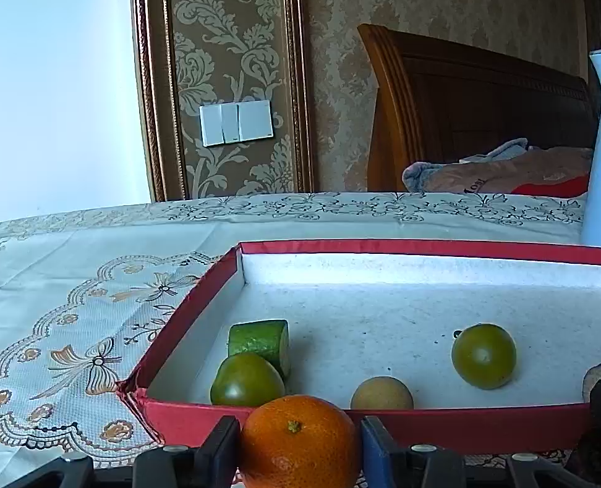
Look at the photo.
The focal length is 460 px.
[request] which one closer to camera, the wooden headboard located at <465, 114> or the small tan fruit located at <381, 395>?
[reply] the small tan fruit
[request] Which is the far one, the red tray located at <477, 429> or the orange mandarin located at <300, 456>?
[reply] the red tray
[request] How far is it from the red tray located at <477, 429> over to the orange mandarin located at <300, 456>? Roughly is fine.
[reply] 84 millimeters
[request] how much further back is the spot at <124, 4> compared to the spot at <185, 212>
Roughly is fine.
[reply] 184 millimeters
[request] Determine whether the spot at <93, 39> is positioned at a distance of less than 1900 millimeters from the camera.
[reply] yes
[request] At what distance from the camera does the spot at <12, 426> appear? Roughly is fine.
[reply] 207 millimeters
